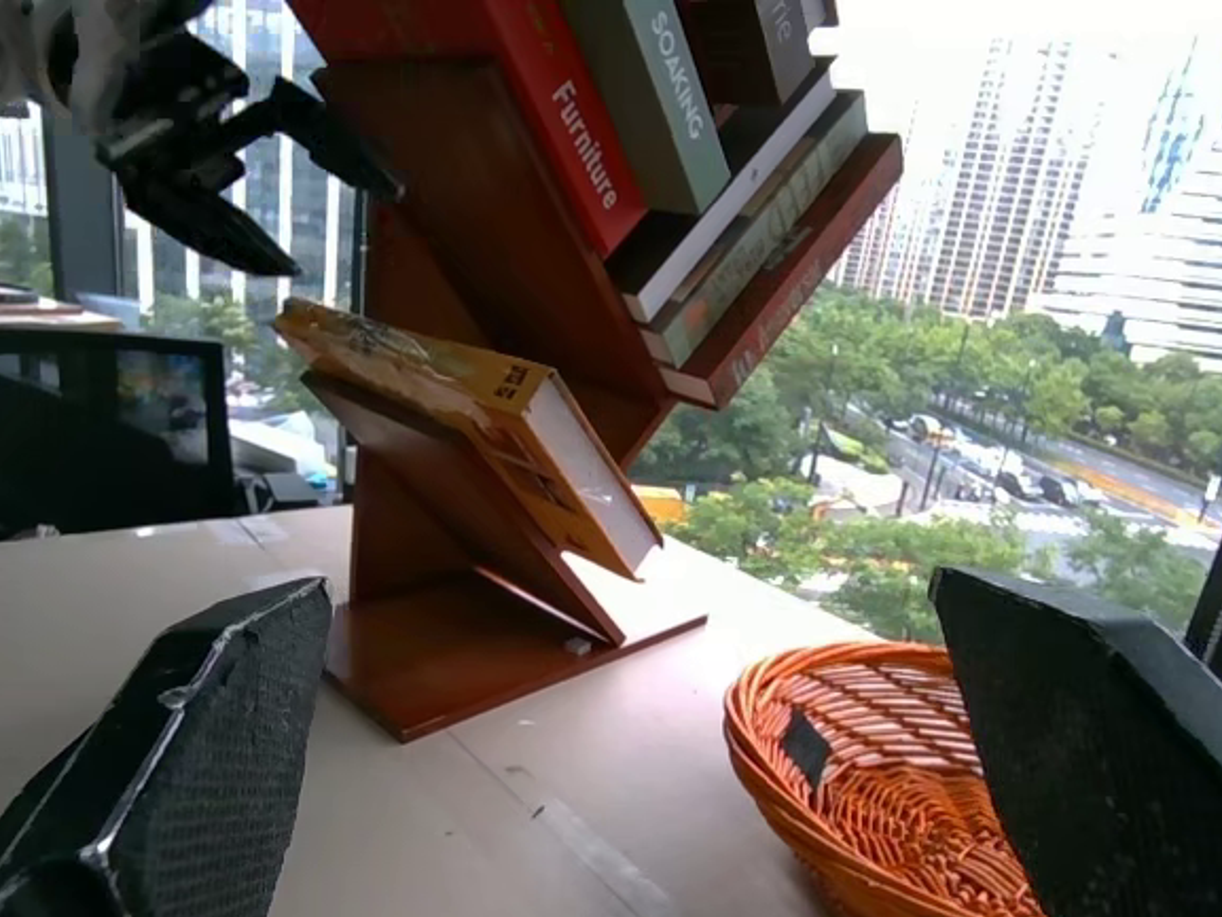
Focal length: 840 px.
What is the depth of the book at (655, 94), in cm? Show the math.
Physical span ≈ 4.3 cm
Opposite edges: (612, 114), (697, 77)
Apparent span = sqrt((697 - 612)^2 + (114 - 77)^2) = 93 px
Depth = focal length * physical span / apparent span = 840 * 4.3 / 93 = 38.8 cm
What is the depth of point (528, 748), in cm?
46.1
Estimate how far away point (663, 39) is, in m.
0.375
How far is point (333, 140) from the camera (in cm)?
37.5
